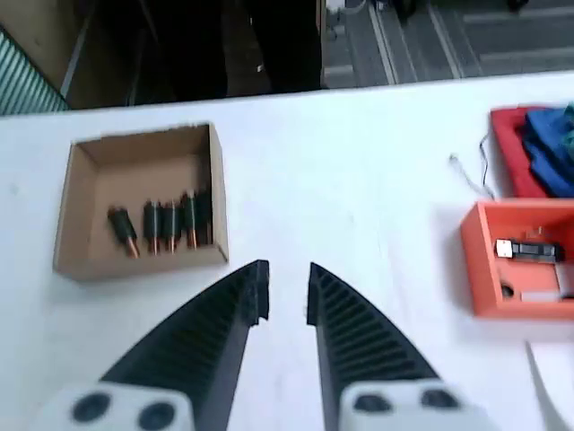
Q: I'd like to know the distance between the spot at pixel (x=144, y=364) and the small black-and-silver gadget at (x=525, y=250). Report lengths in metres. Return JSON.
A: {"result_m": 0.381}
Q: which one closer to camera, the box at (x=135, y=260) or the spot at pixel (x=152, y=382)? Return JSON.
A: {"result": "spot at pixel (x=152, y=382)"}
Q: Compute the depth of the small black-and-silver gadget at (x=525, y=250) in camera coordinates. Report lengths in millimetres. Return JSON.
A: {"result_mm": 378}
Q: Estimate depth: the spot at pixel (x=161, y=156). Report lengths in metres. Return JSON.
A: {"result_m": 0.468}
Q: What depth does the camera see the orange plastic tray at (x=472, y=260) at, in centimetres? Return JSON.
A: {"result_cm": 37.8}
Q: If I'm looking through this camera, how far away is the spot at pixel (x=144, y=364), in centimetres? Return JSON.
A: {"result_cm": 8.7}
